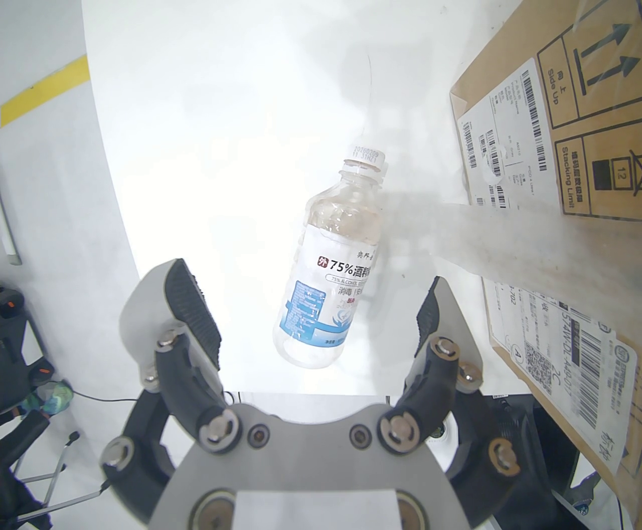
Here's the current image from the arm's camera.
Q: What's the depth to the spot at (443, 117)?
A: 18.9 cm
Q: Distance from the spot at (196, 104) to the spot at (438, 238)?
A: 25.6 cm
Q: Need the farther of the spot at (377, 164) and the spot at (62, 100) from the camera.
A: The spot at (62, 100)
Q: Need depth of the spot at (268, 257) from the camera.
A: 24.7 cm
Q: Range to the spot at (438, 238)?
A: 21.5 cm
